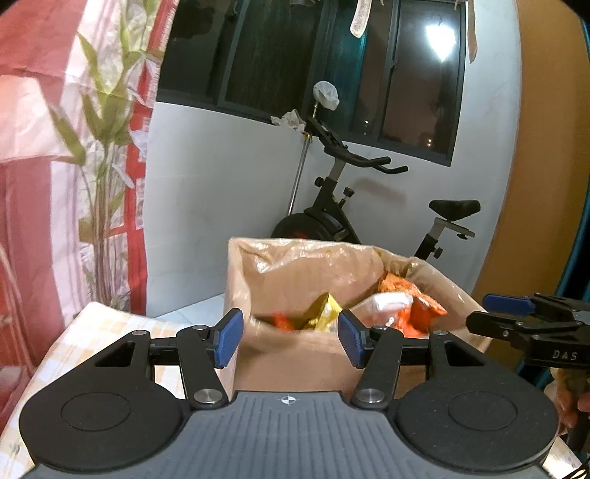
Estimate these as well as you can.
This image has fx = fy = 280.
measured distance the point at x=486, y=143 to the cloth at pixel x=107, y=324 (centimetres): 164.9
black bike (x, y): x=326, y=195
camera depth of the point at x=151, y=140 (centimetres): 90.7
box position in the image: x=295, y=353
